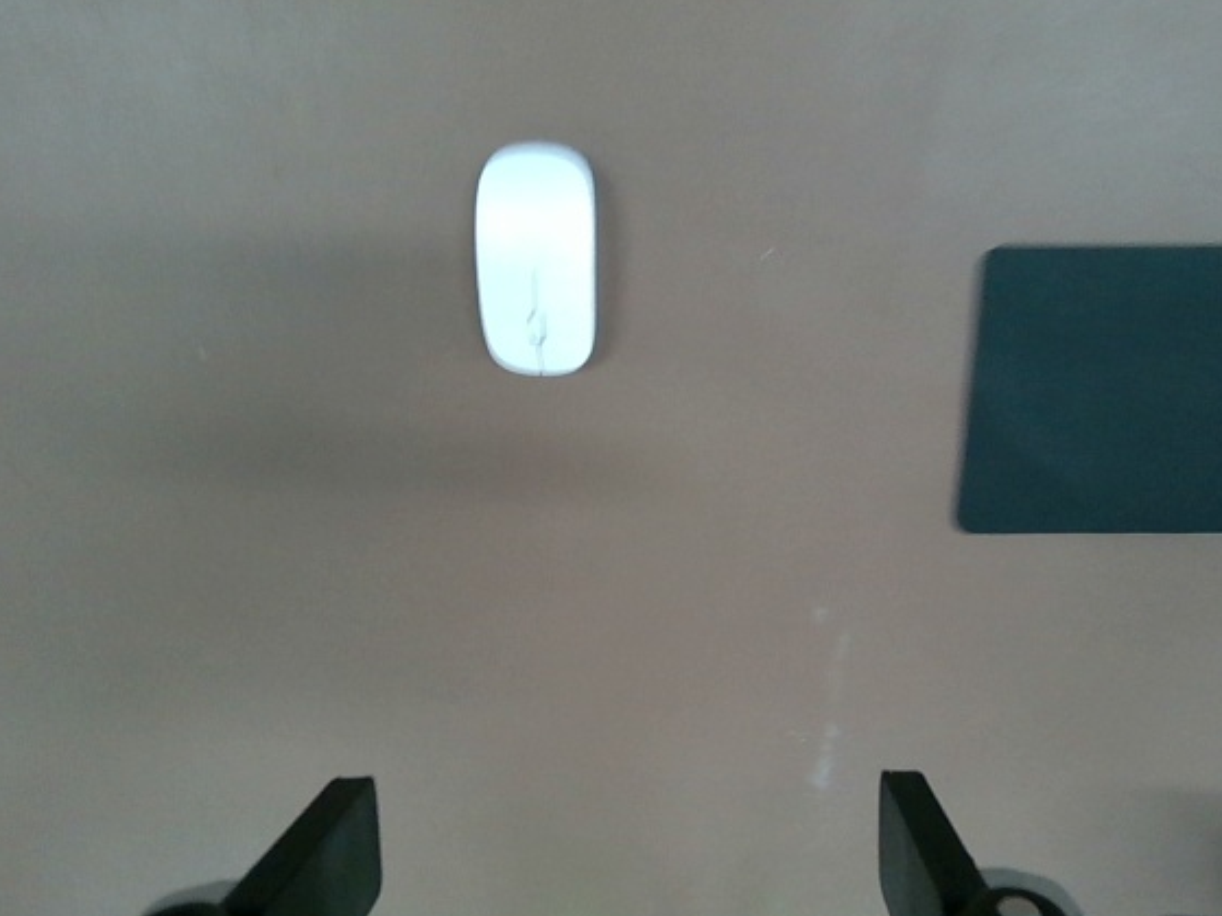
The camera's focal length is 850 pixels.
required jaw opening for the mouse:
2.4 inches
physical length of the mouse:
4.5 inches
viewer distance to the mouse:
16.8 inches
